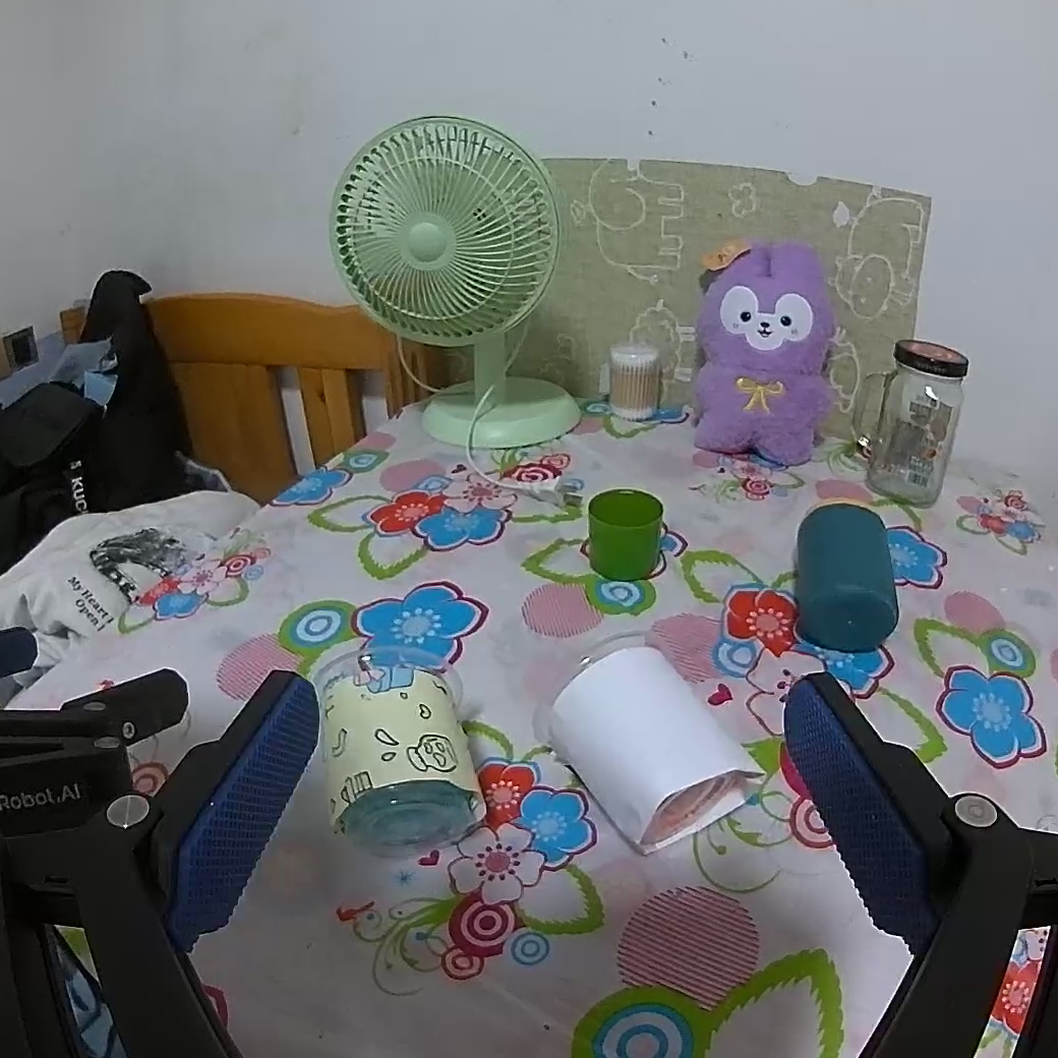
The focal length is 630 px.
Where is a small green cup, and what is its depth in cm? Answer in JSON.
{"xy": [625, 518], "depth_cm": 44.8}
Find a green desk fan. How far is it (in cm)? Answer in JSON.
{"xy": [444, 211], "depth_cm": 48.0}
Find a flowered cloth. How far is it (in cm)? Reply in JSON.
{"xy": [704, 987], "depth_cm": 18.9}
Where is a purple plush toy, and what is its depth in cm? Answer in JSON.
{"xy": [766, 326], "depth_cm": 55.6}
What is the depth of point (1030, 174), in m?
0.437
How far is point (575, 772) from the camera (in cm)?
26.7
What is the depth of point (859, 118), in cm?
49.0
